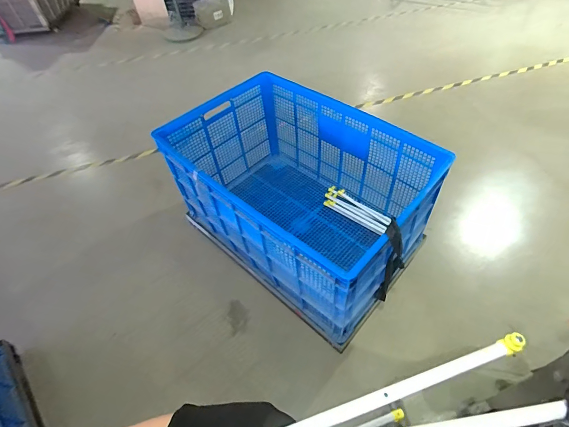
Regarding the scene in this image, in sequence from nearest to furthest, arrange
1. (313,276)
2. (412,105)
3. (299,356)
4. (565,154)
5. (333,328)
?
(313,276)
(333,328)
(299,356)
(565,154)
(412,105)

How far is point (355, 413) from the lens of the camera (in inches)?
15.36

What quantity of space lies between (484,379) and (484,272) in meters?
0.620

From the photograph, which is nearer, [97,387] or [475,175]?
[97,387]

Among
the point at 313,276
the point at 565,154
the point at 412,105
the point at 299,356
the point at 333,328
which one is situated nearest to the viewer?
the point at 313,276

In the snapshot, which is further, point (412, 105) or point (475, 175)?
point (412, 105)

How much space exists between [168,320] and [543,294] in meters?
1.840

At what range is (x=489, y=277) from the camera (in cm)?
168.9

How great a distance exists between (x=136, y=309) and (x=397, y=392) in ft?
5.513

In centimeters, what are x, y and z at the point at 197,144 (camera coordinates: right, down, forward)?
(-42.1, -33.8, 163.6)

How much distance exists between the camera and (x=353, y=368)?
147.4 cm

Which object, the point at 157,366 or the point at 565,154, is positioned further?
the point at 565,154

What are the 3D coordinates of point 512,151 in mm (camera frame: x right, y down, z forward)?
(1719, -471, 2357)

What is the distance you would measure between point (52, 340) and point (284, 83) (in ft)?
5.719

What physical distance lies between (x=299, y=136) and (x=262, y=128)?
242mm

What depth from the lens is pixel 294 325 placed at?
157.3cm

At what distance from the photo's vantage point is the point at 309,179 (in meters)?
1.961

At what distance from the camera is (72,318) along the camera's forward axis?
1.807 meters

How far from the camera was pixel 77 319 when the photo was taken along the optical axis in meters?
1.806

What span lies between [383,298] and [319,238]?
19.28 inches

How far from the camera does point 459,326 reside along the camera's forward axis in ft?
5.575

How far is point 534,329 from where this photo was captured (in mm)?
1513

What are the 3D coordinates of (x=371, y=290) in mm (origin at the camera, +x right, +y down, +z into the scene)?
(353, 307, 1322)
